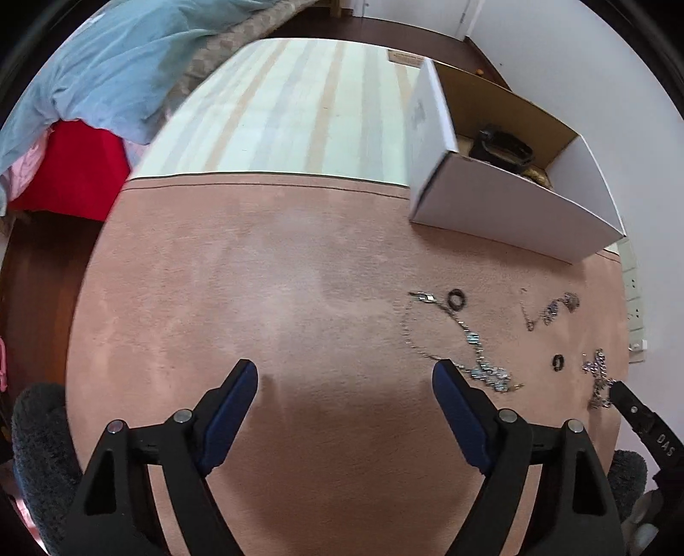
**Question:** For this image, determine the depth of the point at 447,368.
[a] 76.1 cm
[b] 19.4 cm
[c] 9.8 cm
[d] 38.4 cm
**Answer:** c

**Question:** Please report the distance between the lens and the point at 368,483.
[a] 6.2 cm
[b] 3.1 cm
[c] 24.7 cm
[d] 12.4 cm
**Answer:** d

**Question:** Looking at this photo, is the point at 277,199 farther from the camera than the point at 364,369?
[a] No
[b] Yes
**Answer:** b

